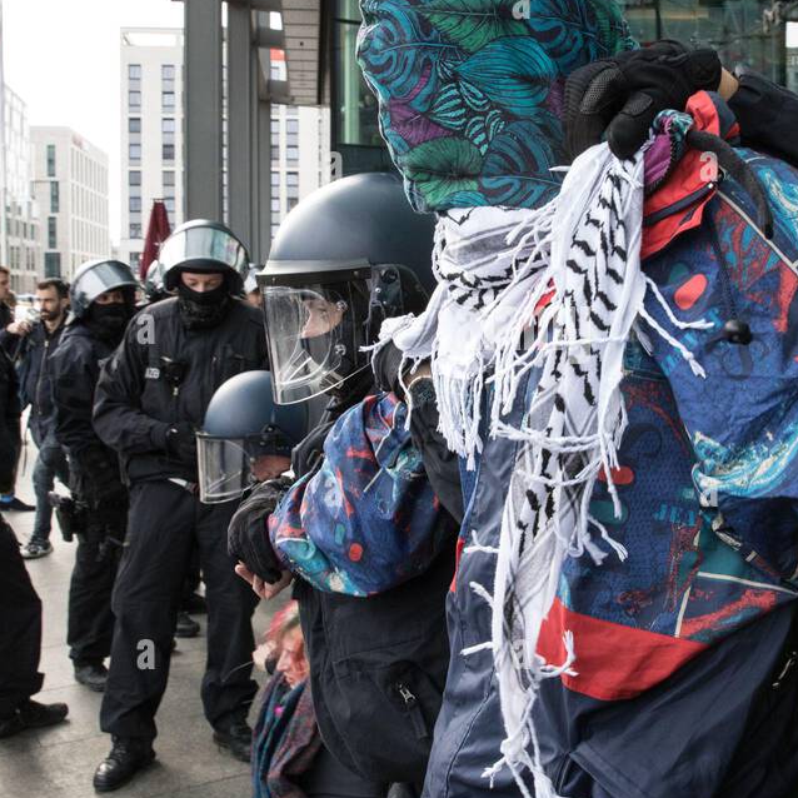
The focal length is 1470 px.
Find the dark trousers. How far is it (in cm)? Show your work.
Pixel: (159, 612)
Endpoints: (153, 738), (179, 488)
Span in pixels = sqrt((179 - 153)^2 + (738 - 488)^2) = 251 px
Physical span: about 67.2 cm
Distance from the camera = focal length * physical span / span in pixels = 1470 * 67.2 / 251 = 393.6 cm
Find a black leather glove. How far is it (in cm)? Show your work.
Pixel: (634, 94)
Endpoints: (565, 128), (716, 54)
Span in pixels = sqrt((716 - 565)^2 + (128 - 54)^2) = 168 px
Physical span: about 15.9 cm
Distance from the camera = focal length * physical span / span in pixels = 1470 * 15.9 / 168 = 139.1 cm
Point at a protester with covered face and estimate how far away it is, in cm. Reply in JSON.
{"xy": [636, 433], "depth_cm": 137.6}
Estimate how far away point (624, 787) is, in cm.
135.0
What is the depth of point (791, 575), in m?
1.333
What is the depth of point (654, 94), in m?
1.371
